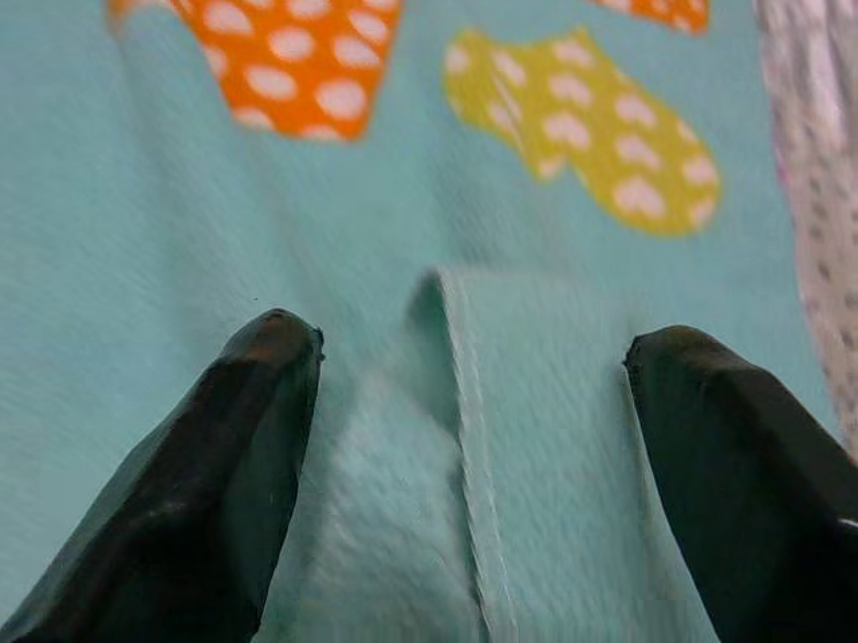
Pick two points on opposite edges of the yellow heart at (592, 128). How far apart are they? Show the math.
Actual size ≈ 12.3 cm
Edges: (469, 31), (708, 219)
Size in the image = √((708 − 469)² + (219 − 31)²) = 304 px
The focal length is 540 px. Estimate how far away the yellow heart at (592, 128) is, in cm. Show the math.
Distance from the camera = focal length × actual size ÷ size in the image = 540 × 12.3 ÷ 304 = 21.8 cm
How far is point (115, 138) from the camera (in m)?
0.151
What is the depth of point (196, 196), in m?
0.144
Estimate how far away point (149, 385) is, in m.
0.117
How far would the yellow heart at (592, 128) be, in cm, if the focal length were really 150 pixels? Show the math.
Distance from the camera = focal length × actual size ÷ size in the image = 150 × 12.3 ÷ 304 = 6.1 cm
